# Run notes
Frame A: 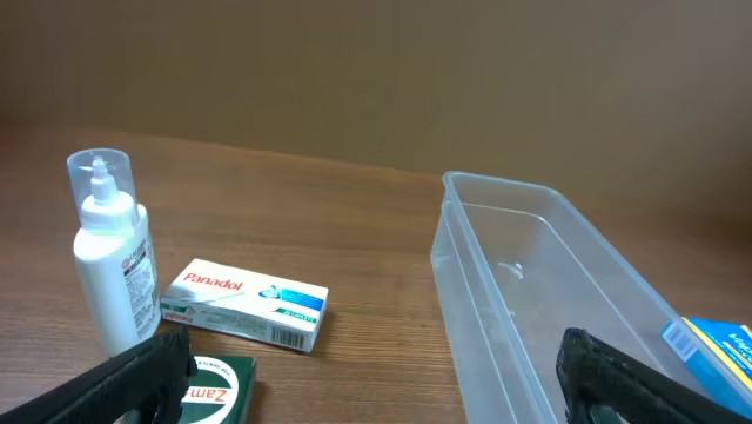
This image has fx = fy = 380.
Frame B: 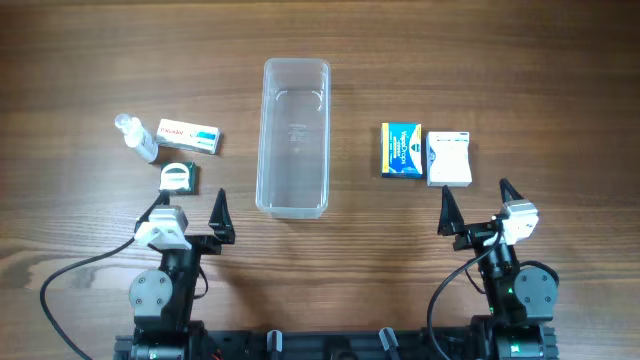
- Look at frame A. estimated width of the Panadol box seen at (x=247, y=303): 0.05 meters
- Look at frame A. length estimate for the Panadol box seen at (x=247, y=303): 0.12 meters
